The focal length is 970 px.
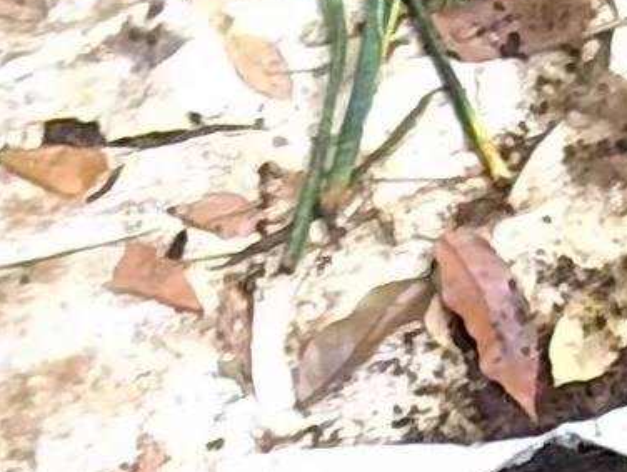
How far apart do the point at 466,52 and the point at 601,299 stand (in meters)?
0.265

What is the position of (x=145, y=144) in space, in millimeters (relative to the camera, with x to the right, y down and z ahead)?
(-137, -77, 828)

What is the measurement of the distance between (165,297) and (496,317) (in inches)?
10.14

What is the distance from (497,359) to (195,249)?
25.3 cm

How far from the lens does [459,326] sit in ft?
2.472

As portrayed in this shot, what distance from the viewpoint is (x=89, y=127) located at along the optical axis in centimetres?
83.9

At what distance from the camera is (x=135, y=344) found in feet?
2.498

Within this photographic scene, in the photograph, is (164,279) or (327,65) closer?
(164,279)

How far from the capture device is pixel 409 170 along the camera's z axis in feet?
2.684

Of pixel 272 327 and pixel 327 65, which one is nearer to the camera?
pixel 272 327

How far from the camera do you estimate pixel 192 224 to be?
793 millimetres

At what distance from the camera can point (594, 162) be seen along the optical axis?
0.807m

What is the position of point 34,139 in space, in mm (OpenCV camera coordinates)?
(-229, -81, 837)

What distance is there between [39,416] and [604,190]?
480 millimetres

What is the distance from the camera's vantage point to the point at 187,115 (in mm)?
832

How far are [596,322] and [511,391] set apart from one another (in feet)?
0.301

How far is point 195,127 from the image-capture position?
82.9 centimetres

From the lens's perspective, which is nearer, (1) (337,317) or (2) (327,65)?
(1) (337,317)

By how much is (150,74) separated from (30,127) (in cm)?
10.8

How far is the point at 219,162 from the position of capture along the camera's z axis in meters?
0.815

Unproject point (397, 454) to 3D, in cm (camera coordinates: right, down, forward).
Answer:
(6.2, 15.7, 70.0)
